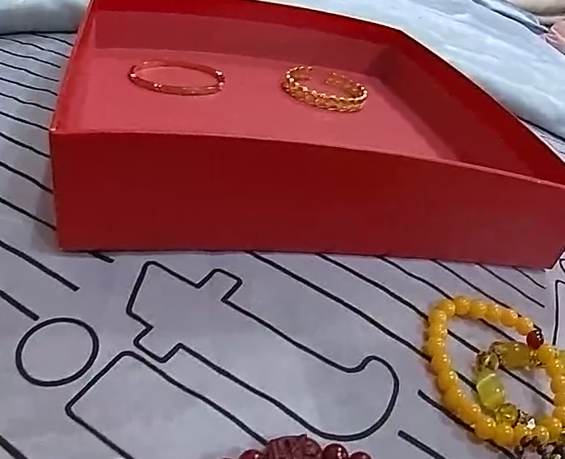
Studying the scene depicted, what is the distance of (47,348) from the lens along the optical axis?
0.14 meters

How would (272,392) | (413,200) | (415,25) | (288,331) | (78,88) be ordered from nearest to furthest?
(272,392) → (288,331) → (413,200) → (78,88) → (415,25)

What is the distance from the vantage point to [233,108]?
0.30 m

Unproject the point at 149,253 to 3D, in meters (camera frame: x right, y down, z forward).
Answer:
(-0.048, 0.008, 0.180)

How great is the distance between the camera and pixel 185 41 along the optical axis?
358 mm

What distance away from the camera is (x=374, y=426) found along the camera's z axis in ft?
0.47

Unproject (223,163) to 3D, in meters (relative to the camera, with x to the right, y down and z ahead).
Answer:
(-0.018, -0.022, 0.164)

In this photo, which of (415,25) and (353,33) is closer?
(353,33)

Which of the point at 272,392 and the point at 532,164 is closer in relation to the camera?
the point at 272,392

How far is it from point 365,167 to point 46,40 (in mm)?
293

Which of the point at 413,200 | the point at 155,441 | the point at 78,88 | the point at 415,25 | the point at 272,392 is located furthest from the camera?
the point at 415,25

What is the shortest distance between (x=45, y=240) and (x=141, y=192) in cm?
4.5

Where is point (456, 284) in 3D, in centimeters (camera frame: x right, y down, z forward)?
(7.6, 2.1, 21.1)

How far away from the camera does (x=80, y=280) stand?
0.531 feet

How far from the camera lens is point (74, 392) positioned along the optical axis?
128mm

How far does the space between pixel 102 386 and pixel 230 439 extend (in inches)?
1.57

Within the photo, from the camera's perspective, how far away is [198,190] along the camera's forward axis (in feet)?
0.55

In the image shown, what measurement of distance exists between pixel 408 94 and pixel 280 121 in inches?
5.32

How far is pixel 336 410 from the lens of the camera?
0.480 feet

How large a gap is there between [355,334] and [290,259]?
0.04 meters

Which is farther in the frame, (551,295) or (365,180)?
(551,295)

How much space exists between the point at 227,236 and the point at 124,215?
38mm

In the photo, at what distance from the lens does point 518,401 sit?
169 millimetres
